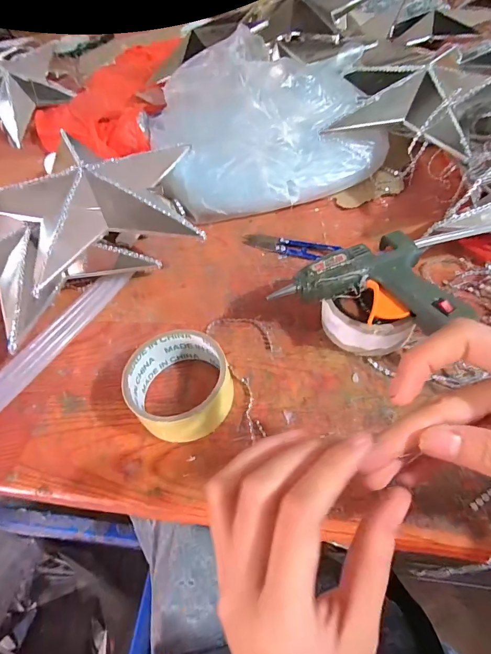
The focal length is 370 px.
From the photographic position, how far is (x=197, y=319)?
382 mm

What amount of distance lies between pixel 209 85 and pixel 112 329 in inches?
14.15

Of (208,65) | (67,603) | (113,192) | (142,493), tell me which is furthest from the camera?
(67,603)

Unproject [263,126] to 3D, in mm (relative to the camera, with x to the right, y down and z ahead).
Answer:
(22, -245, 448)

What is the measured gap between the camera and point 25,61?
768mm

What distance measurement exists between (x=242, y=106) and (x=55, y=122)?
0.416 m

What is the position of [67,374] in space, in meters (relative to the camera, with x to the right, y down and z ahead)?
(-0.176, 0.047, 0.362)

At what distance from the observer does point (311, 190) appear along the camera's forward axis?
45.8 cm

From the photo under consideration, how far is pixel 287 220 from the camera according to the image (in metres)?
0.467

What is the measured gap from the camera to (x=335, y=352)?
1.113 feet

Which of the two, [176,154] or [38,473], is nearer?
[38,473]

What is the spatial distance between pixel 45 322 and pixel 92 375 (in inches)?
3.99

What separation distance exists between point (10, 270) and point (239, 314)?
0.252 m

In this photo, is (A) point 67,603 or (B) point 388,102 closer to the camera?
(B) point 388,102

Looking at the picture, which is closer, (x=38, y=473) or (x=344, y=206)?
(x=38, y=473)

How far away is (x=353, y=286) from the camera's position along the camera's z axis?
1.032 ft

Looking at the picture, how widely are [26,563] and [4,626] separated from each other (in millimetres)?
162

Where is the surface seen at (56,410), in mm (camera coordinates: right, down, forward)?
(-174, 77, 337)

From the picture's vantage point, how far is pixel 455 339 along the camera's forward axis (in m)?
0.145

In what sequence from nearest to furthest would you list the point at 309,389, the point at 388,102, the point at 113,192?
the point at 309,389 → the point at 113,192 → the point at 388,102

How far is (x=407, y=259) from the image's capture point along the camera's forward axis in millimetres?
309

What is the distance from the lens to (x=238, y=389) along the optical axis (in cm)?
32.7
